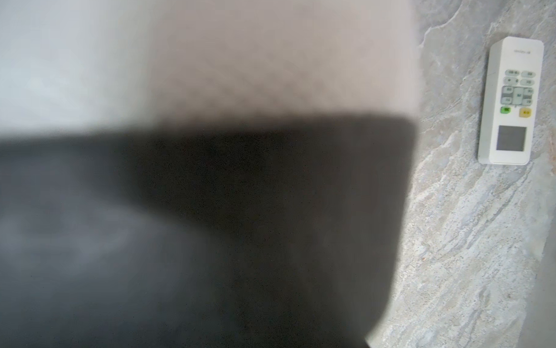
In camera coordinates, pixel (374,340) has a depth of 0.254 m.
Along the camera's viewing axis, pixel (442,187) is 0.259 m out.
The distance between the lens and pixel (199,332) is 0.255 m.
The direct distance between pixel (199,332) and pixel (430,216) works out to 0.329 m.
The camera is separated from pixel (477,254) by 0.270 m.
